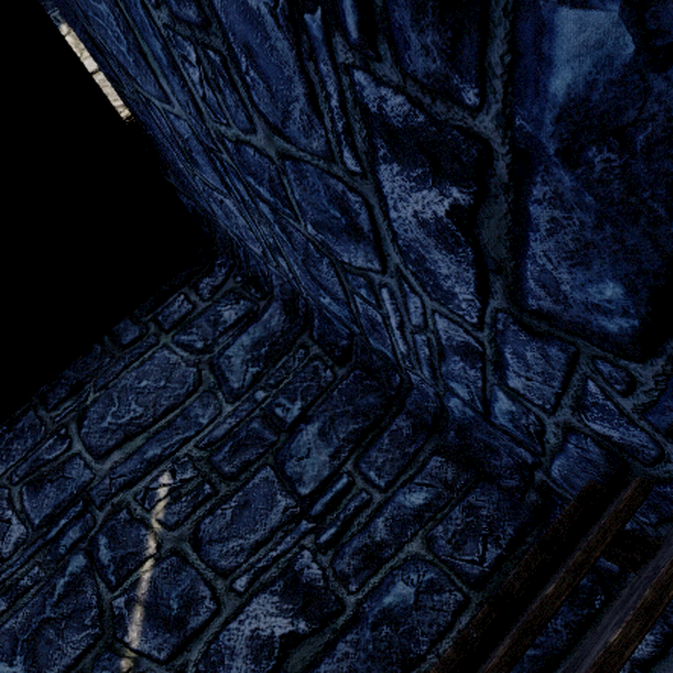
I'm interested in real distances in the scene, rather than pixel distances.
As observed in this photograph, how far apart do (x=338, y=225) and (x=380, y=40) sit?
130 centimetres

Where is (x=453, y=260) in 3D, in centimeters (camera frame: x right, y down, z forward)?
(49, -31, 199)

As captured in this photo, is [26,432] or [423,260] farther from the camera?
[26,432]

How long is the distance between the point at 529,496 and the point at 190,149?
3.70 meters

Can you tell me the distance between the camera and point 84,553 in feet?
14.5

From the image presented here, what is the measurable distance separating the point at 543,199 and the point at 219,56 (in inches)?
68.4

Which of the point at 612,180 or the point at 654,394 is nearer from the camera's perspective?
the point at 612,180

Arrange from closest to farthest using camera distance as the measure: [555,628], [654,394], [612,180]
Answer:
[612,180] → [654,394] → [555,628]

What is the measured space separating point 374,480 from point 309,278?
1782 mm

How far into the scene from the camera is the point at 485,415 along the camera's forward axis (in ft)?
10.1

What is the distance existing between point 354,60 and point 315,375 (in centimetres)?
339

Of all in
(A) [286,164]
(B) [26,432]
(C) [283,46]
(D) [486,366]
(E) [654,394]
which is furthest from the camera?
(B) [26,432]

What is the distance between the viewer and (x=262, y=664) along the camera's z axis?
3.57 metres

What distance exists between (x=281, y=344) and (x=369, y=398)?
46.1 inches

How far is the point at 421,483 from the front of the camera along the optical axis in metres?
3.94

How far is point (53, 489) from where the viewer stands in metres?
4.84

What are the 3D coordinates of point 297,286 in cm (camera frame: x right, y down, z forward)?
(-35, -45, 461)

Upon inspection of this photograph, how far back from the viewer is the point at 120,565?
4.27 m

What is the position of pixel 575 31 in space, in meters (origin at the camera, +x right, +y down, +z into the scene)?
(0.48, -0.61, 0.98)

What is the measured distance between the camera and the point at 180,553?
418 cm

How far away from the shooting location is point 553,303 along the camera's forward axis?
5.43ft

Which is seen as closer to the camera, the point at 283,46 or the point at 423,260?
the point at 283,46

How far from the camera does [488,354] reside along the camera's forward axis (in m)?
2.38
